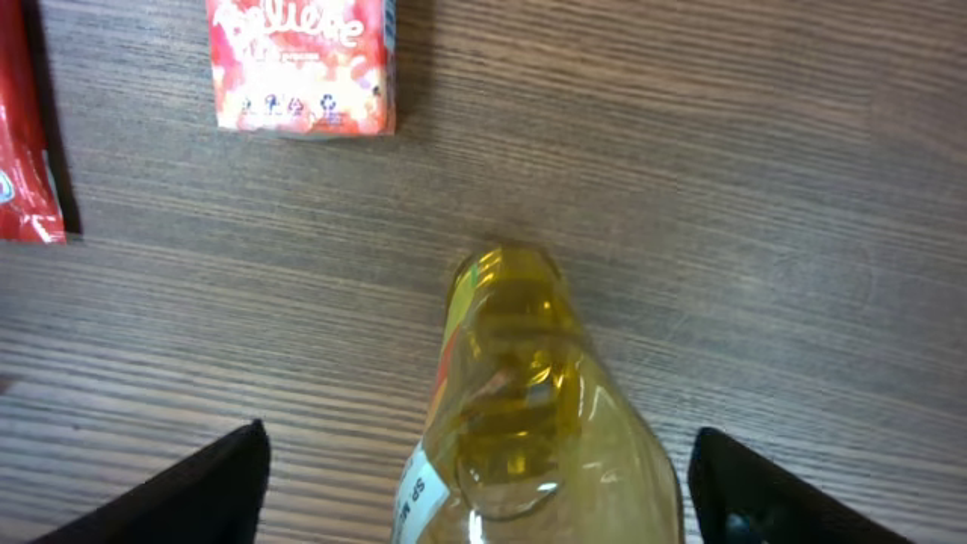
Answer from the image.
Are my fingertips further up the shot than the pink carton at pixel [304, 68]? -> no
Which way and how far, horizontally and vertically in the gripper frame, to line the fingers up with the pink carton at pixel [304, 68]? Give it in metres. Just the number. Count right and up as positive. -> -0.053, 0.065
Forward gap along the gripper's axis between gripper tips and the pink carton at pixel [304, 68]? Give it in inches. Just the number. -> 3.4
